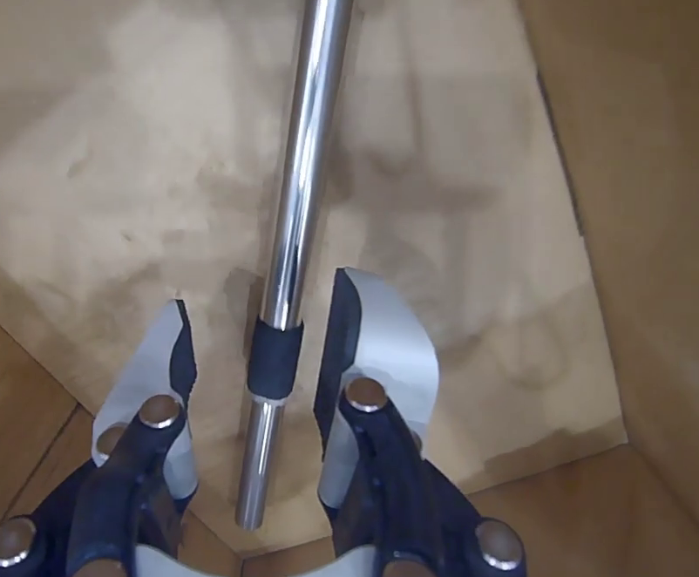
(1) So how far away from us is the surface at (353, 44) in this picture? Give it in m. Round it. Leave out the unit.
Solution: 0.13
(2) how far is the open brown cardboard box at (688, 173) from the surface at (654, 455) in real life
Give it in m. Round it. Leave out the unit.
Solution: 0.15
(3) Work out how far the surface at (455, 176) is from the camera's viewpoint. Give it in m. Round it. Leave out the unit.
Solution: 0.15
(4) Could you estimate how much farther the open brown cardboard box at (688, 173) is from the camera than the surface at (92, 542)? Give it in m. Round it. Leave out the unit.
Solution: 0.04
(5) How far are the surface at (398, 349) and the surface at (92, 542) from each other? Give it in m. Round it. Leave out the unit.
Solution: 0.07
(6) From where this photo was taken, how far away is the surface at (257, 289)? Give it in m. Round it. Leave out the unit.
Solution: 0.16
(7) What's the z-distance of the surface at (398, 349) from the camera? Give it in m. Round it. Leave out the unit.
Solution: 0.10
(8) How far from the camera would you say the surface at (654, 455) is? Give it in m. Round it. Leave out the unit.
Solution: 0.20
